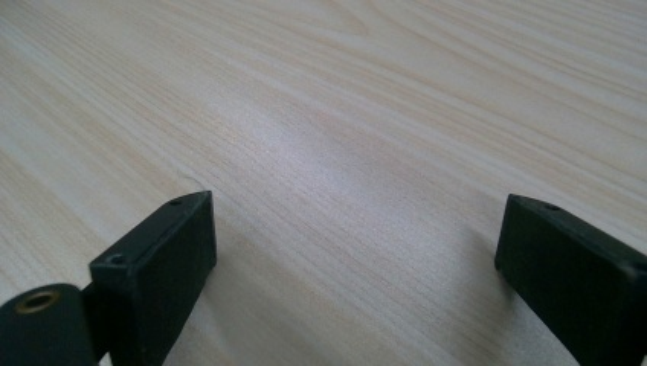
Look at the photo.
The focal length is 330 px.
What depth does the camera see the spot at pixel 554,226 at? Tell me briefly.
From where the picture was taken, the spot at pixel 554,226 is about 2.7 in away.
What depth does the camera see the spot at pixel 301,99 at? Tell me briefly.
From where the picture was taken, the spot at pixel 301,99 is about 5.2 in away.
What depth does the camera see the spot at pixel 431,110 at? Tell me briefly.
From where the picture was taken, the spot at pixel 431,110 is about 5.1 in away.
What depth does the camera see the spot at pixel 366,166 at? Tell me briefly.
From where the picture was taken, the spot at pixel 366,166 is about 4.6 in away.
What depth does the camera see the spot at pixel 324,240 at? Tell me briefly.
From where the picture was taken, the spot at pixel 324,240 is about 4.1 in away.
What depth does the camera see the spot at pixel 23,191 at? Tell me briefly.
From where the picture was taken, the spot at pixel 23,191 is about 4.4 in away.
